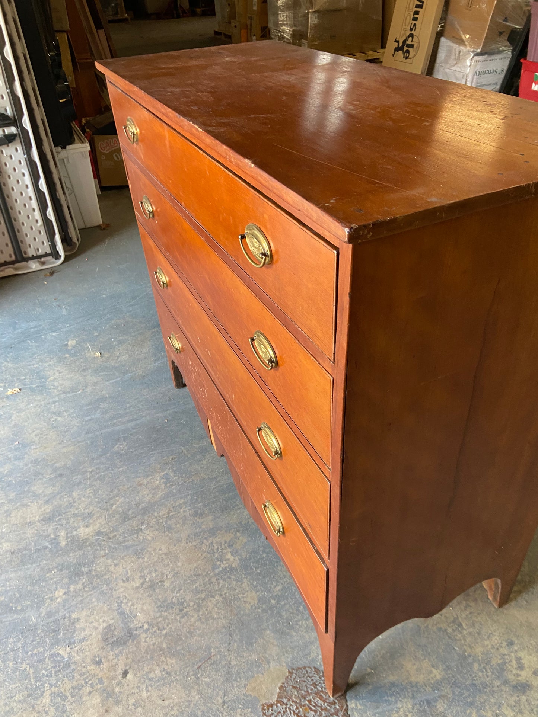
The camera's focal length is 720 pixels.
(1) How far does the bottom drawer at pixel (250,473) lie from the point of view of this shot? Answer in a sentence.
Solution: The scene depth at the bottom drawer at pixel (250,473) is 5.9 ft.
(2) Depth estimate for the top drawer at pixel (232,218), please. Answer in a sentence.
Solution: In this image, the depth of the top drawer at pixel (232,218) is roughly 4.7 ft.
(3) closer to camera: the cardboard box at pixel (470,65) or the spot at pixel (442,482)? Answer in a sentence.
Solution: Of the spot at pixel (442,482) and the cardboard box at pixel (470,65), the one nearer the lens is the spot at pixel (442,482).
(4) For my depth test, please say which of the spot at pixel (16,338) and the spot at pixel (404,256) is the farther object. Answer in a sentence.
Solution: Of the spot at pixel (16,338) and the spot at pixel (404,256), the one with the larger depth is the spot at pixel (16,338).
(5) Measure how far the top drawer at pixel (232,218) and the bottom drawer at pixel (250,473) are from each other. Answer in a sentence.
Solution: The distance from the top drawer at pixel (232,218) to the bottom drawer at pixel (250,473) is 2.2 ft.
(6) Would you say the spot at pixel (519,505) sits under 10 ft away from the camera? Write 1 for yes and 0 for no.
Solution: 1
